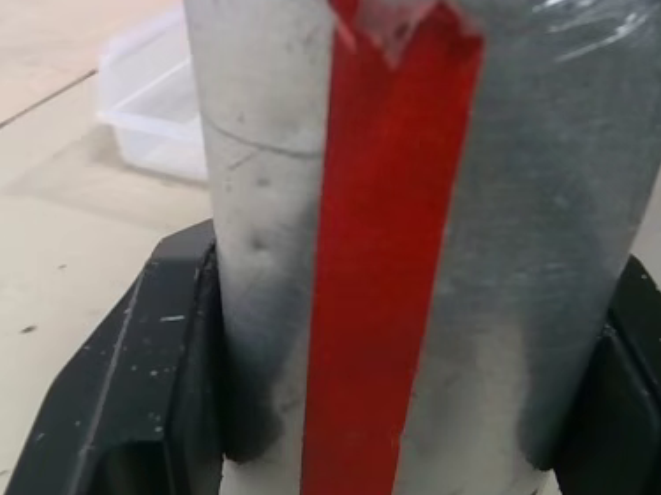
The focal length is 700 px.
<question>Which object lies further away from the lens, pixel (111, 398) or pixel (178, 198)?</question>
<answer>pixel (178, 198)</answer>
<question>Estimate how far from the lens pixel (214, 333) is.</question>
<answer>77 mm</answer>
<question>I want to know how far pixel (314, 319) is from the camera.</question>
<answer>63 mm</answer>
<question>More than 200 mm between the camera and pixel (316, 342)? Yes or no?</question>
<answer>no</answer>
